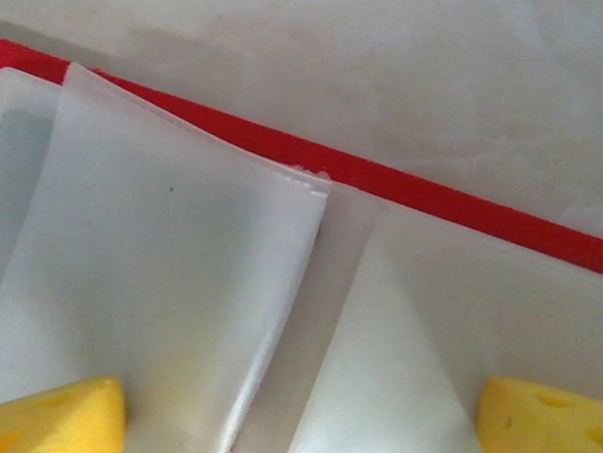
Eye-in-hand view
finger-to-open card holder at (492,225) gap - 50 millimetres
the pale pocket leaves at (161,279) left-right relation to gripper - Left
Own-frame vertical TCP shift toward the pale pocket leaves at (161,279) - Up
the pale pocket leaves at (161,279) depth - 91 millimetres
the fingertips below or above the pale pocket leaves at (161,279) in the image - Below
